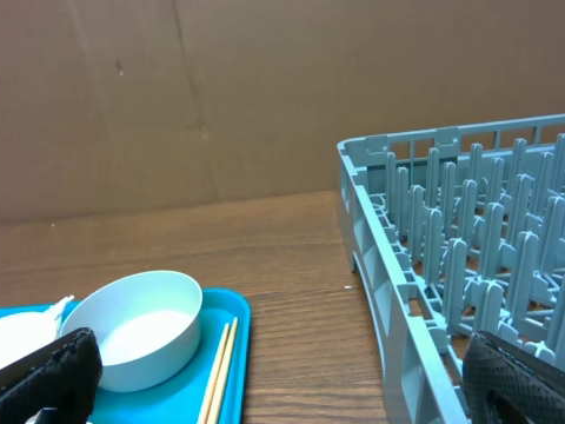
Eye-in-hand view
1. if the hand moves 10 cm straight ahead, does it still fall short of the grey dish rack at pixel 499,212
yep
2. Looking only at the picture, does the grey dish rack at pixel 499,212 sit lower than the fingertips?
nope
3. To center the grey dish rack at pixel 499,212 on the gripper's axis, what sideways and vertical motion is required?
18.5 cm right / 6.5 cm down
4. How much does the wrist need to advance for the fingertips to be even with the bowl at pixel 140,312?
22.6 cm
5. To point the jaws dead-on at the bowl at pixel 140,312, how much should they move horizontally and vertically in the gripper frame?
13.9 cm left / 17.6 cm down
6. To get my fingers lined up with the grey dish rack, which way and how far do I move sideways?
18.5 cm right
